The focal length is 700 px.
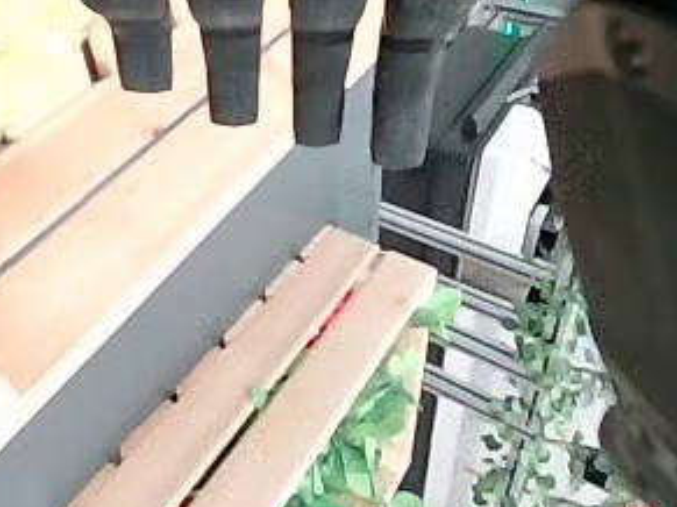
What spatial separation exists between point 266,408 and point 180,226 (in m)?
0.303

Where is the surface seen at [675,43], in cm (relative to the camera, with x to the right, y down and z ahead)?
(3.5, -2.3, 7.7)

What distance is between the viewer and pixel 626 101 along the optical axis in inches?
3.42

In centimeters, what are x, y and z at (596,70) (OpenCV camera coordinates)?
(3.2, -2.3, 8.9)

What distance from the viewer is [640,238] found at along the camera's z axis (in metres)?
0.097

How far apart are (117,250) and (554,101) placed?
23.9 cm

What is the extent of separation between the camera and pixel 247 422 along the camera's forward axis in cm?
58.2

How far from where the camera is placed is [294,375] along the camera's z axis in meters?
0.611

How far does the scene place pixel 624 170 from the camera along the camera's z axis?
3.67 inches

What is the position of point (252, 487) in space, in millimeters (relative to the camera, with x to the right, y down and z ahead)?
(-65, 171, 535)

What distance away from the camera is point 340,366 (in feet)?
2.040

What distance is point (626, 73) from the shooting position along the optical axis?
85 mm

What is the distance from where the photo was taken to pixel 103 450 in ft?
1.726

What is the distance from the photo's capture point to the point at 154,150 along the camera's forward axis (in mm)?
350
